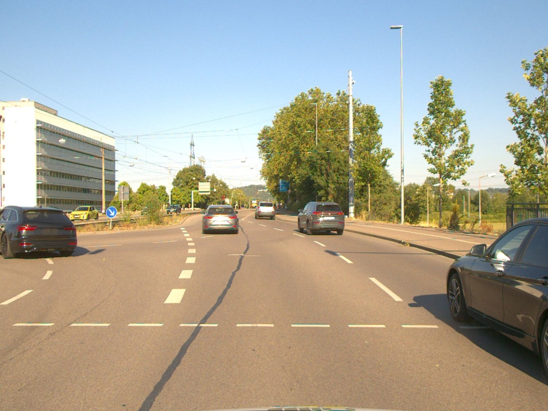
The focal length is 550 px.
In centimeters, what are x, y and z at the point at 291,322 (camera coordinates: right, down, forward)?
(24, 148, 733)

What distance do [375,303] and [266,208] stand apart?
44.7 meters

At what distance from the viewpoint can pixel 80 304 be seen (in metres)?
8.66

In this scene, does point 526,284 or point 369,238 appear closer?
point 526,284

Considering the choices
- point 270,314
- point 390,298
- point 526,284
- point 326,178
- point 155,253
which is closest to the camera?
point 526,284

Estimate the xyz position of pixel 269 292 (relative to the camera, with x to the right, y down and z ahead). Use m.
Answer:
(-0.08, 1.49, 9.92)

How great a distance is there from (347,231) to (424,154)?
6603 millimetres

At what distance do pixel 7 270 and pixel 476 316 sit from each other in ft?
35.4

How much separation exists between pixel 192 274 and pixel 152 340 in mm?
6078

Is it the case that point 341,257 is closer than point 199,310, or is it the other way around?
point 199,310

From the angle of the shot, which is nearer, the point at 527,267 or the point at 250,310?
the point at 527,267

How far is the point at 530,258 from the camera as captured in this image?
19.5ft

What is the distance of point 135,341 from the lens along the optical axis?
21.0 feet

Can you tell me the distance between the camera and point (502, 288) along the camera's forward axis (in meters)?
5.92

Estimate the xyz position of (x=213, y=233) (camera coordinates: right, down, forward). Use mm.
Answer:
(-3075, 1374, 28211)

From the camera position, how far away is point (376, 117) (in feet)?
145

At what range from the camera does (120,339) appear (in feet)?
20.9

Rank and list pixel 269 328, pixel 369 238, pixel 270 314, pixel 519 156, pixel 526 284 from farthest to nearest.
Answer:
pixel 369 238, pixel 519 156, pixel 270 314, pixel 269 328, pixel 526 284

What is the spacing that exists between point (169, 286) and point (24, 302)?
2580mm

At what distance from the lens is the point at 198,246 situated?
20.1 meters

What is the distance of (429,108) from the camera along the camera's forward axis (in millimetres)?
32310

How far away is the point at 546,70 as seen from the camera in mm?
21287

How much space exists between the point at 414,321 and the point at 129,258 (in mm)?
10613
